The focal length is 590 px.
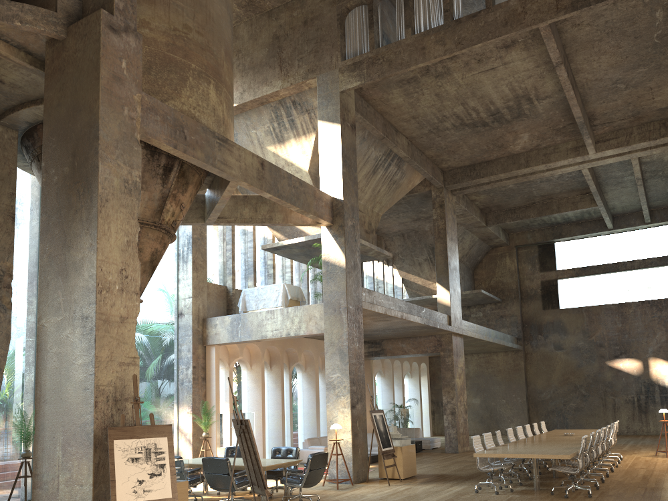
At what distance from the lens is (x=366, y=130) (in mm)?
16832

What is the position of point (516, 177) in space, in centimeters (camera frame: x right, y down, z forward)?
(597, -234, 1975)

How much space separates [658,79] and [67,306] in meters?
14.7

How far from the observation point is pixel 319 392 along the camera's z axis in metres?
20.0

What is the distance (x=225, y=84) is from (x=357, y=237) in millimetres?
4491

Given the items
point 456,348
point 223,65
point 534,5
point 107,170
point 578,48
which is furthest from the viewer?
point 456,348

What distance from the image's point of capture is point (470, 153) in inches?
750

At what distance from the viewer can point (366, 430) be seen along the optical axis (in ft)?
41.5

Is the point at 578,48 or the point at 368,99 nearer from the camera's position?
the point at 578,48

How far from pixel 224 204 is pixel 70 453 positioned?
6.43 m

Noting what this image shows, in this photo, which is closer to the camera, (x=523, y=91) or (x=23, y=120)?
(x=23, y=120)

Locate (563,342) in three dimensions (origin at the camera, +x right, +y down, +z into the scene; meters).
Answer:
(10.29, 4.10, 26.07)

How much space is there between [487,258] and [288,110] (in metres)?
15.9

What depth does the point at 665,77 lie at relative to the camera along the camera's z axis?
15.1m

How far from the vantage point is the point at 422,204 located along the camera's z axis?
2191 cm

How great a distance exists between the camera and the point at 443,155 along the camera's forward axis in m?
19.1

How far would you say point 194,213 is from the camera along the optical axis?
42.7 ft

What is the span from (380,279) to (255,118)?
36.6 feet

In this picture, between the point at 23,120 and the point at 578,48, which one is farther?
the point at 578,48

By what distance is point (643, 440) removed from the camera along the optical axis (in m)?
20.9

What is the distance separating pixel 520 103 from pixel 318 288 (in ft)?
29.0

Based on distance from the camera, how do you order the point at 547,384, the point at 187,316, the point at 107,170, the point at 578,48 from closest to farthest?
the point at 107,170
the point at 578,48
the point at 187,316
the point at 547,384

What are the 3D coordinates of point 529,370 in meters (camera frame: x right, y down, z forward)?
(8.98, 5.48, 26.54)
